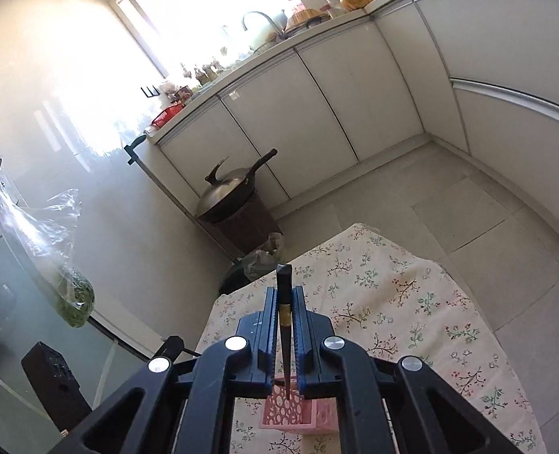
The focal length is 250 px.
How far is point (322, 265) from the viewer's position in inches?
20.96

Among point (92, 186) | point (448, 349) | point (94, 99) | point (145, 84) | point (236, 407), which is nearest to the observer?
point (448, 349)

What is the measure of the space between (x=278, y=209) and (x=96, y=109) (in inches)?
41.92

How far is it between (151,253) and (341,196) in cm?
91.3

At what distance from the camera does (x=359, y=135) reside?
1108 mm

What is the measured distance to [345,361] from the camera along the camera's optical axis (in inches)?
2.53

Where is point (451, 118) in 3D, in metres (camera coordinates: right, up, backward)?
(0.680, 0.439, -0.746)

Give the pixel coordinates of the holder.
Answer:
(298, 411)

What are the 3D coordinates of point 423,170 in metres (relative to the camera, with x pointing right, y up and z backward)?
(0.666, 0.266, -0.995)

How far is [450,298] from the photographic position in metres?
0.313

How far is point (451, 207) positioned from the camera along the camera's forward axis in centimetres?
75.3

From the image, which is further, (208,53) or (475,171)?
(208,53)

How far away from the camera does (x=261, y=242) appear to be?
3.673 feet

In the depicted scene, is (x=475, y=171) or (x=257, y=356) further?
(x=475, y=171)

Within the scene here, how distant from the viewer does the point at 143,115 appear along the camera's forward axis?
1.111 meters

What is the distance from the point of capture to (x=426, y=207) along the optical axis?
83.6cm

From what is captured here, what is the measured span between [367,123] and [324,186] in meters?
0.399

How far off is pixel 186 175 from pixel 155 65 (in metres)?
1.086
